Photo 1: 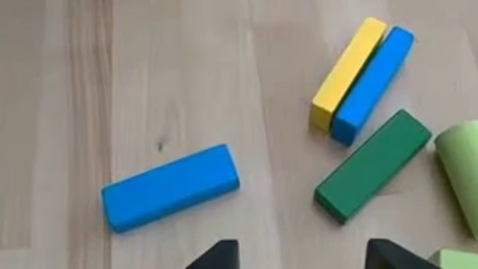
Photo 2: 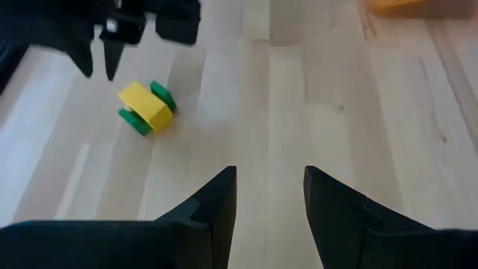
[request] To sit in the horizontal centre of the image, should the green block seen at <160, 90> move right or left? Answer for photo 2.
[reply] right
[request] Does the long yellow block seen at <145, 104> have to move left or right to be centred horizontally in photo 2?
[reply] right
